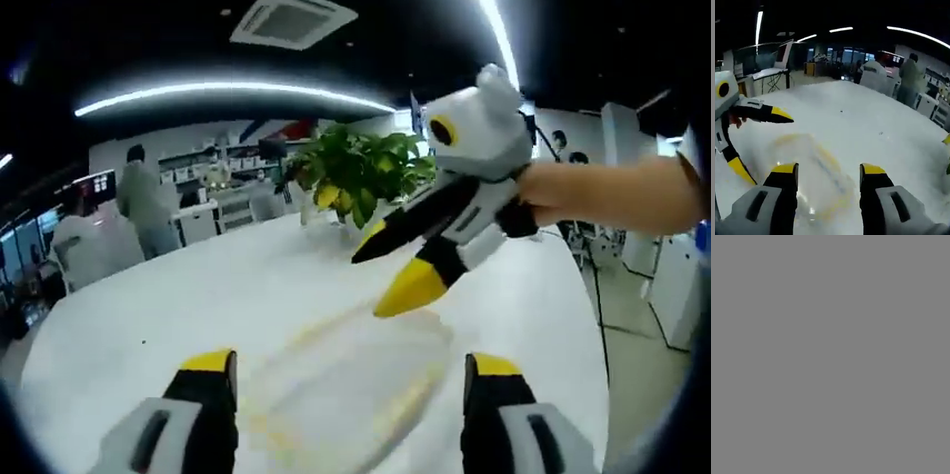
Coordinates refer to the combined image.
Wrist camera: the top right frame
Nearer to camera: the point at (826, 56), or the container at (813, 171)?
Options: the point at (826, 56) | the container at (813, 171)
the container at (813, 171)
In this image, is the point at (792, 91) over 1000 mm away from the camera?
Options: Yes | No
No
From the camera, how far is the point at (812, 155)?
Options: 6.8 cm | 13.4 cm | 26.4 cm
26.4 cm
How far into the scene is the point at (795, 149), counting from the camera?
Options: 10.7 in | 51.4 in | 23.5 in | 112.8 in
10.7 in
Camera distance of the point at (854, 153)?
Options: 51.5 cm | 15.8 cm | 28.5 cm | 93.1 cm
28.5 cm
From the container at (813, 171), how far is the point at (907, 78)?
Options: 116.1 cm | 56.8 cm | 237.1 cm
237.1 cm
